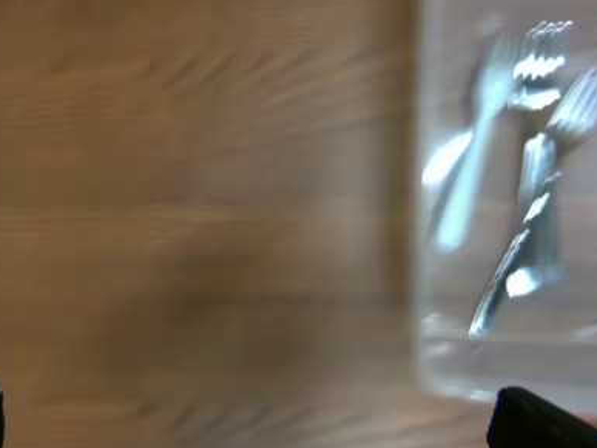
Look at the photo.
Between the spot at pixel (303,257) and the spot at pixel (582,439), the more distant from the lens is the spot at pixel (303,257).
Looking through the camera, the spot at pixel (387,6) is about 395 millimeters away.
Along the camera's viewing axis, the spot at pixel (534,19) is 390 millimeters out.
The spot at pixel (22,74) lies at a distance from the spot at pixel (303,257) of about 285 millimeters.
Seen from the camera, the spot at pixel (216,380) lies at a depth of 403 millimeters.
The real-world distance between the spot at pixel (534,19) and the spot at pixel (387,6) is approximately 108 millimeters.
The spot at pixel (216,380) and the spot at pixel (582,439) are 357 millimeters apart.
